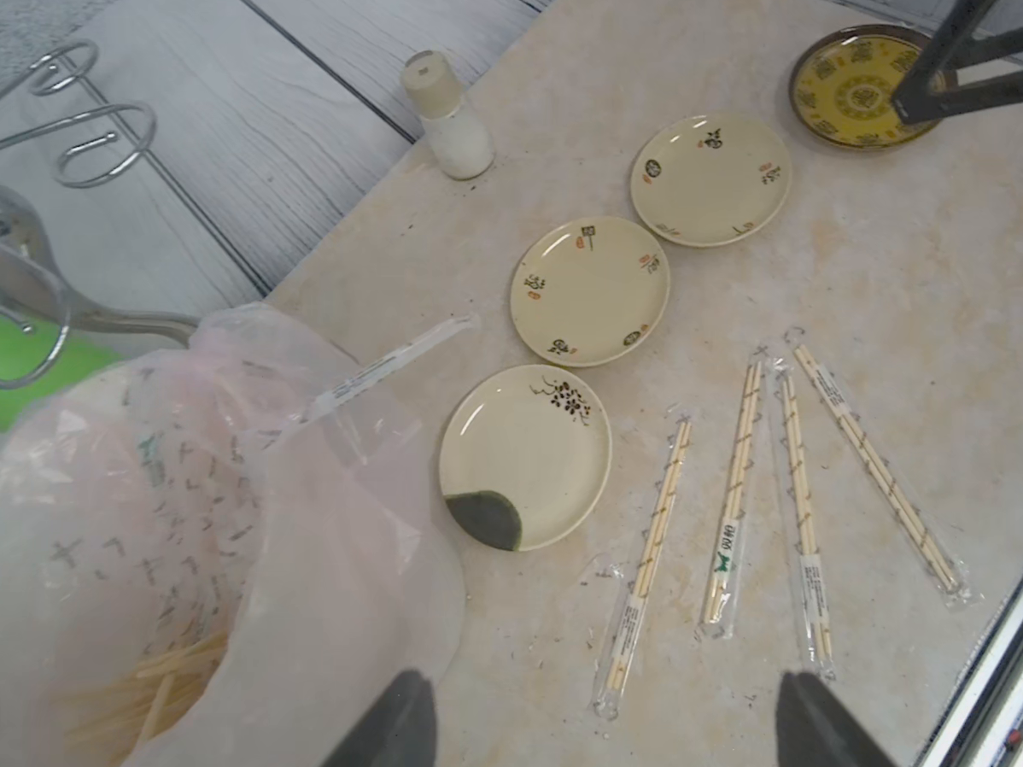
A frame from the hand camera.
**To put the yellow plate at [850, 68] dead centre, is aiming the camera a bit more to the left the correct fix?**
No

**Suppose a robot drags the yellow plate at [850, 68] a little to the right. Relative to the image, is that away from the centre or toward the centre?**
Away from the centre

